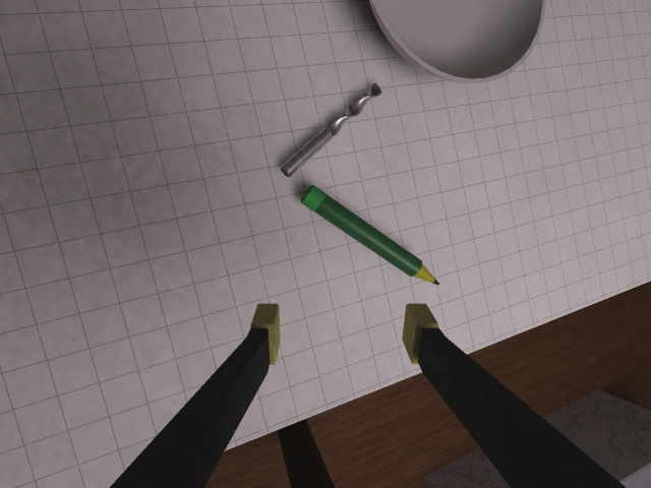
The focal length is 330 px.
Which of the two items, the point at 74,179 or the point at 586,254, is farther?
the point at 586,254

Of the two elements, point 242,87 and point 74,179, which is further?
point 242,87

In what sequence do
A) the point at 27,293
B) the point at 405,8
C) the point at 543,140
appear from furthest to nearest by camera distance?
the point at 543,140, the point at 405,8, the point at 27,293

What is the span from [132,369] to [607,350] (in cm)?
179.8

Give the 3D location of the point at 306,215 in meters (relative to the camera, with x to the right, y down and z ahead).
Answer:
(-0.012, -0.019, 0.214)

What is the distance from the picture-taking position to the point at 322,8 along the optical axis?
217 millimetres

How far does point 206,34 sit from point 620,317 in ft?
6.06

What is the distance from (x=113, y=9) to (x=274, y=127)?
10.7 centimetres

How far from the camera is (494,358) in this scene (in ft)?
3.98

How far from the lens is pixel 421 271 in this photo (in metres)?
0.22

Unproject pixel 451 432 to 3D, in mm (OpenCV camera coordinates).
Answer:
(447, 672, 1160)

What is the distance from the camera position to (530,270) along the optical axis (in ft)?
0.87

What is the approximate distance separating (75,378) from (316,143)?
0.632ft

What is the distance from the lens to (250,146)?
204 millimetres

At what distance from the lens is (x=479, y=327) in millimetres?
252

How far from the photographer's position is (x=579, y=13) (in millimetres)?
280

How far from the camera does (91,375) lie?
0.593 ft
